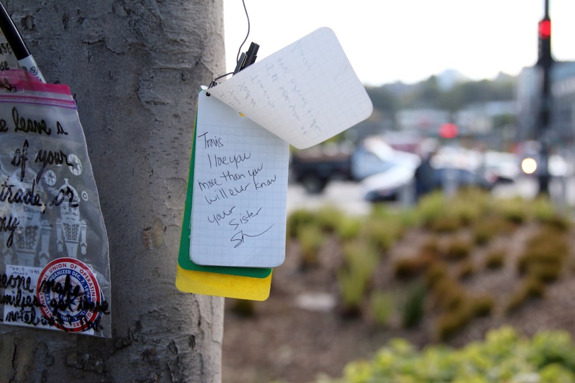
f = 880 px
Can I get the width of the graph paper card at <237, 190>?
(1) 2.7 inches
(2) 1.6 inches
1
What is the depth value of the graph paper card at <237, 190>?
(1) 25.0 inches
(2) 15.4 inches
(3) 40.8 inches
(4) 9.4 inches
1
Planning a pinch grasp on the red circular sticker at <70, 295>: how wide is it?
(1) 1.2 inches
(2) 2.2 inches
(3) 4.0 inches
2
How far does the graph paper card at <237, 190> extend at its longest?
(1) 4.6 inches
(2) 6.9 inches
1
